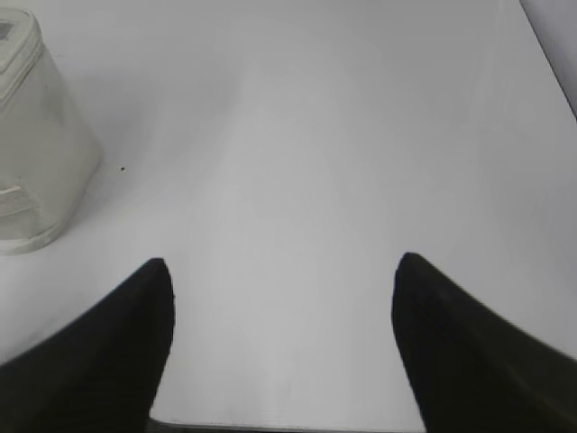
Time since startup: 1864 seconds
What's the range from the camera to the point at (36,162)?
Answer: 331 mm
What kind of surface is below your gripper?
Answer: It is a plain, smooth white surface, like a tabletop.
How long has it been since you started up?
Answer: 1864 seconds
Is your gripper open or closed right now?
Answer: It is open.
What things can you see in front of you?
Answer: I see a pale grey or beige rounded object at the left edge, a tiny dark speck, and my two dark gripper fingers over a white surface.
